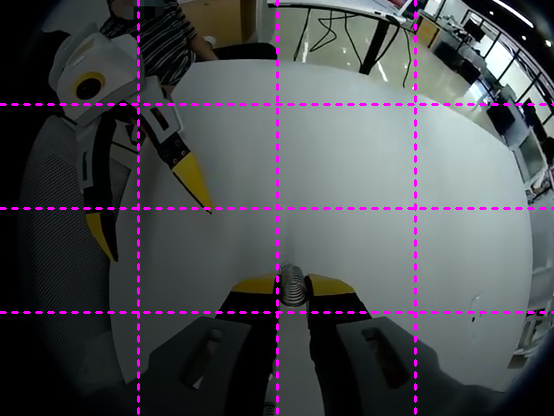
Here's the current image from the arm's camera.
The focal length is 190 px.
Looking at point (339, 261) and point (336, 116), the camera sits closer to point (339, 261).
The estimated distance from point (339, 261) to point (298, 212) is 2.9 inches.
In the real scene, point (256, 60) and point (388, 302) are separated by 18.7 inches, point to point.
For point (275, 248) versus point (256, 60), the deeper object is point (256, 60).
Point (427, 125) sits 10.4 inches from the camera.
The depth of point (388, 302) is 7.1 inches.
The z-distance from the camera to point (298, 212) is 8.5 inches.
